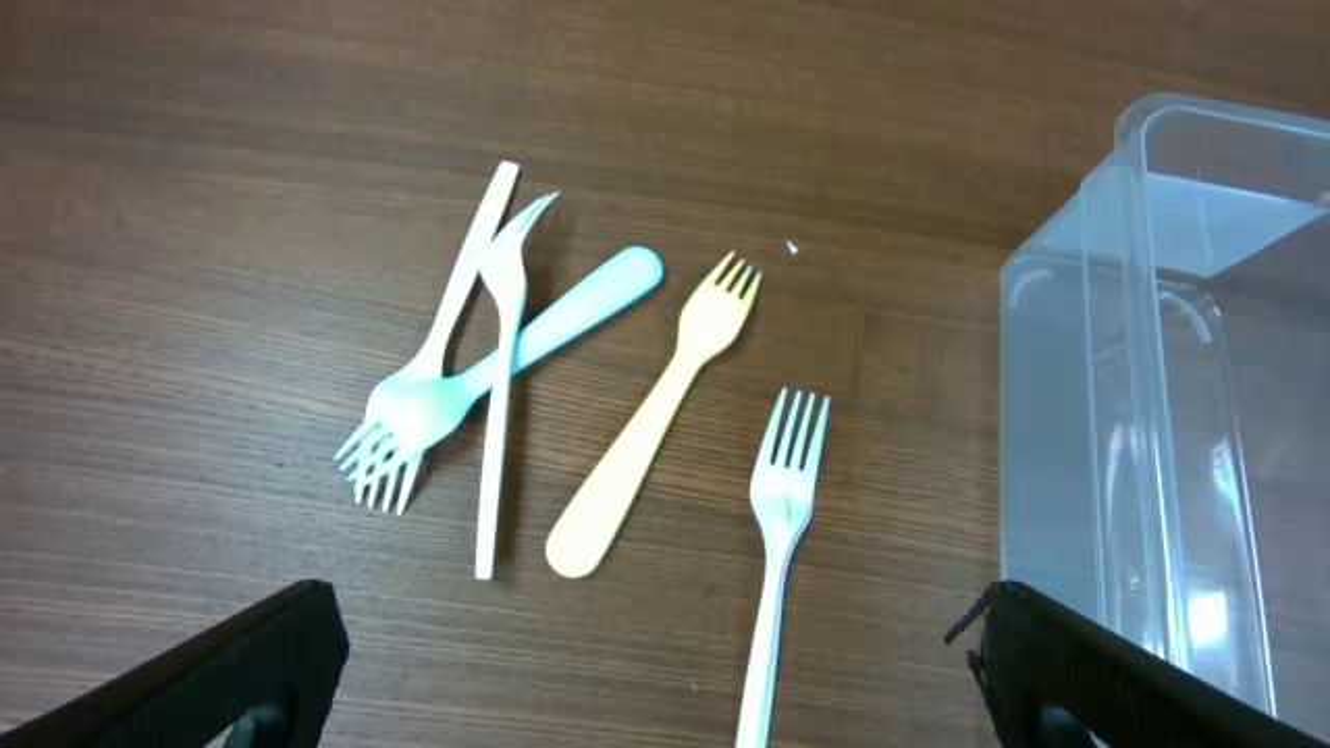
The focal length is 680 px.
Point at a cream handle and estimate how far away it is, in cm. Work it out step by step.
Location: (584, 530)
Endpoints: (560, 571), (689, 357)
Span in the image = √((689 - 560)² + (571 - 357)²) = 250 px
Actual span ≈ 10.3 cm
Distance = focal length · actual span / span in the image = 680 · 10.3 / 250 = 28.0 cm
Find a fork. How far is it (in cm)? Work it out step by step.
Location: (717, 304)
Endpoints: (558, 572), (745, 265)
Span in the image = √((745 - 558)² + (572 - 265)²) = 359 px
Actual span ≈ 15.8 cm
Distance = focal length · actual span / span in the image = 680 · 15.8 / 359 = 29.9 cm
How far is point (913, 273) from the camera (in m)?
0.32
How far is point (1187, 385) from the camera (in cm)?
31.4
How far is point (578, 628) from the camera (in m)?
0.26
